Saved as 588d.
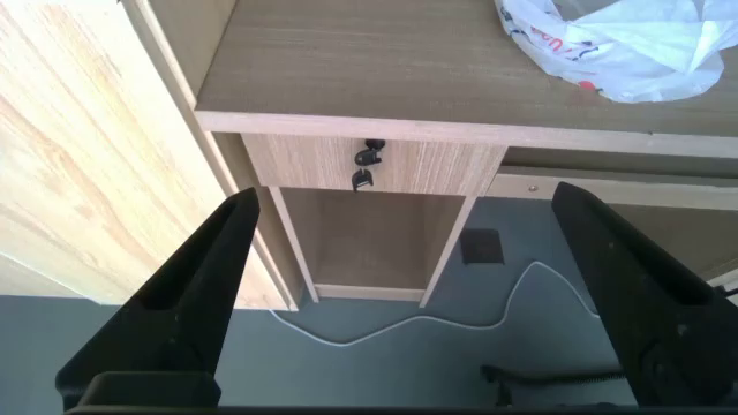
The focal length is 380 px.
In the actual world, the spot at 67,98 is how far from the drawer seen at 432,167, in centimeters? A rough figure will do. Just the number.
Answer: 37
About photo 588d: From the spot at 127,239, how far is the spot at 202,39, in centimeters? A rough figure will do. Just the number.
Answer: 38
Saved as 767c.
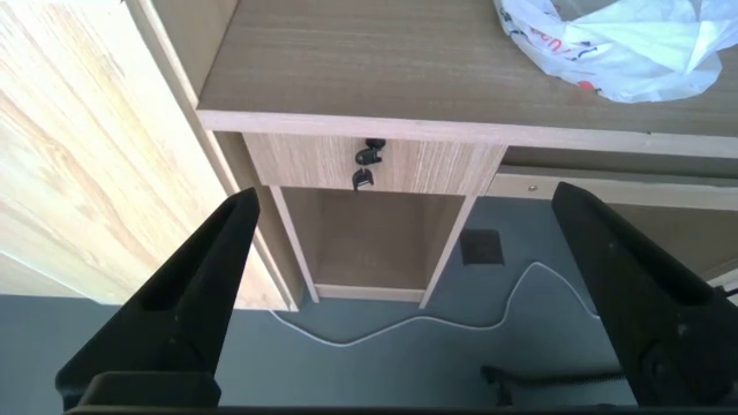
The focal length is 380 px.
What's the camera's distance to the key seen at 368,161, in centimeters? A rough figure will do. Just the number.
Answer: 44
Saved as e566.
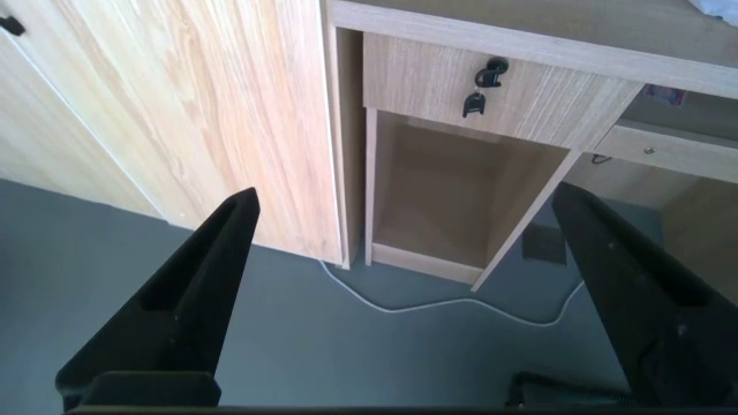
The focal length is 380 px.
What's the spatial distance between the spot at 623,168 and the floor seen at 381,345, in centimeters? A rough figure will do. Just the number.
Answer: 81
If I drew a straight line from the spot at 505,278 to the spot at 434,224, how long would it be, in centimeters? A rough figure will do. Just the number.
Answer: 27
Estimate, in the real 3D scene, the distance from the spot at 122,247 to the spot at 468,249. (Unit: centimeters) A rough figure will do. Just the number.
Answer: 92
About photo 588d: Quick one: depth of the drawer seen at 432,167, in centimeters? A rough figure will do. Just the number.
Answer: 46
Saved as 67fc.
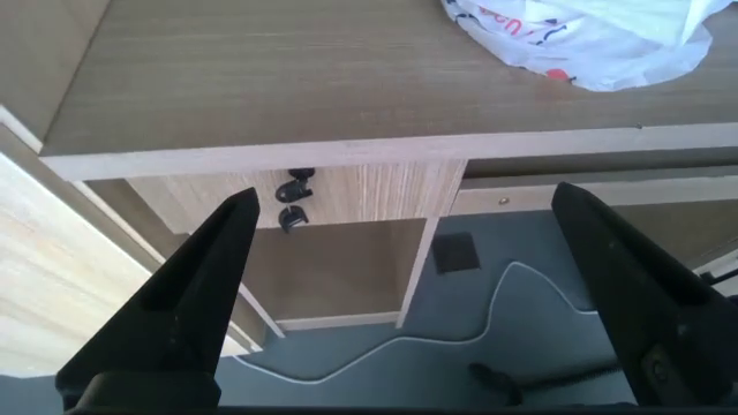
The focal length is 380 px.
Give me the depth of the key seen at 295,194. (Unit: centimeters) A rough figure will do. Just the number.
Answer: 34
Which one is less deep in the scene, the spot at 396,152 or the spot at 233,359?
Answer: spot at 396,152
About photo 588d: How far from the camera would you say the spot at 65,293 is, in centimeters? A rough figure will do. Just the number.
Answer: 88
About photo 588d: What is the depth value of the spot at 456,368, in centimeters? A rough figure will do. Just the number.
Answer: 96
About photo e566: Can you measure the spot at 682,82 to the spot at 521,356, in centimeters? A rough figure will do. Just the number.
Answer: 73
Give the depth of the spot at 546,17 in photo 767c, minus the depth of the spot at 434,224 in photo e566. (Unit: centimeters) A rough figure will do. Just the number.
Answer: -56
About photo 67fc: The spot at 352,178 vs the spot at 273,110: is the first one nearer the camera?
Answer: No
